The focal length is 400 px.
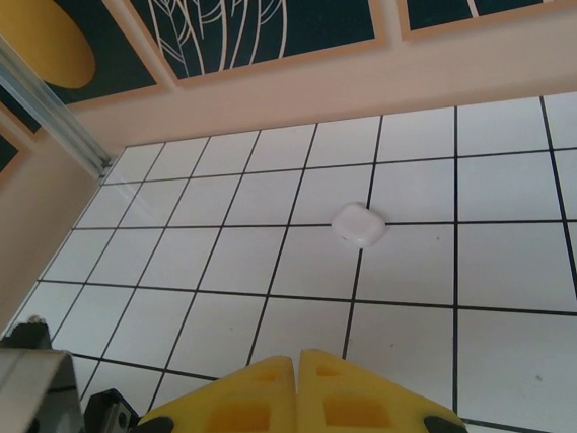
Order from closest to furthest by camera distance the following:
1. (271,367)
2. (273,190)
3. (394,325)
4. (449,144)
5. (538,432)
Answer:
(271,367)
(538,432)
(394,325)
(449,144)
(273,190)

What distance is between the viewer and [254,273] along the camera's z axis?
48.4cm

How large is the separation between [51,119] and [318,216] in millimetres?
552

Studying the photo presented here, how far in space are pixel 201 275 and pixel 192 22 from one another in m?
0.343

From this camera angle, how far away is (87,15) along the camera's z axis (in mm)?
578

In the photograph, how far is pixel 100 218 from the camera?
66.8 cm

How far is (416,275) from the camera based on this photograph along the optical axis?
0.410 metres

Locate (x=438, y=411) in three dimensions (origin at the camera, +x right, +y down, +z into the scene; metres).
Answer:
(0.024, 0.031, 0.063)

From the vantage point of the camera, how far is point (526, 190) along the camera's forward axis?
0.429 m

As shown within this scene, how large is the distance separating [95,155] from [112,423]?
2.504 ft

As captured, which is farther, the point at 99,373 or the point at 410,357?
the point at 99,373

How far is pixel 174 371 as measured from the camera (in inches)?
17.13

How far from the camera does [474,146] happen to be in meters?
0.491

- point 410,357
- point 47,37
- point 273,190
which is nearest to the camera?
point 410,357

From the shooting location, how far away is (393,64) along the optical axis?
0.533 meters

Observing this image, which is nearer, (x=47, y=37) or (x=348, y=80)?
(x=348, y=80)

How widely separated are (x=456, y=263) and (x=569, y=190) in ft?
0.464

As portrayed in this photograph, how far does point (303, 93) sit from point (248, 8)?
139 millimetres

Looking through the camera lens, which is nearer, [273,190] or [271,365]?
[271,365]

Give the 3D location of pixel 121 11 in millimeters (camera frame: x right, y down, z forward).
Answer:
(-234, -286, 562)

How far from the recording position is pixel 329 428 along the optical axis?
2.37 inches

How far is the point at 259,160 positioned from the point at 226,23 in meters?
0.193

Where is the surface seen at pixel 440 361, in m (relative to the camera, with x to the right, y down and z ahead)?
(0.135, 0.128, 0.350)
